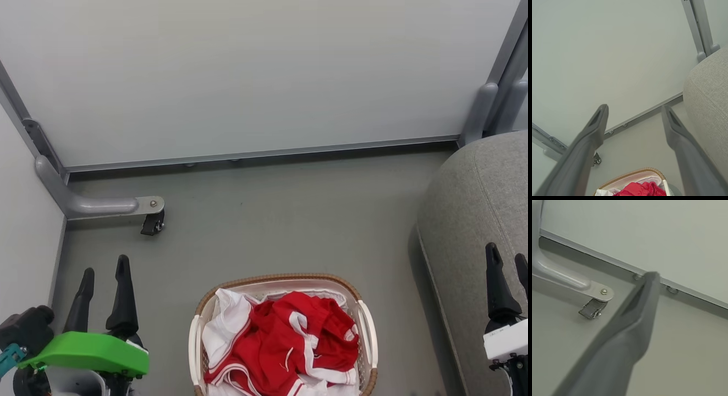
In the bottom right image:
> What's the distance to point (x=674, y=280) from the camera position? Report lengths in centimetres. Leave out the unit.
75.0
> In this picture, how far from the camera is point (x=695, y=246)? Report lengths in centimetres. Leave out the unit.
65.4
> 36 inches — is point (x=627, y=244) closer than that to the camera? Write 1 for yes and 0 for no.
1
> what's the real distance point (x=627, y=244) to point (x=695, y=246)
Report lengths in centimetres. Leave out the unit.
17.7
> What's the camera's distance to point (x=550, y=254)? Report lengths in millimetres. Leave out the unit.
796
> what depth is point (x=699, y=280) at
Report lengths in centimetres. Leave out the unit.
72.6
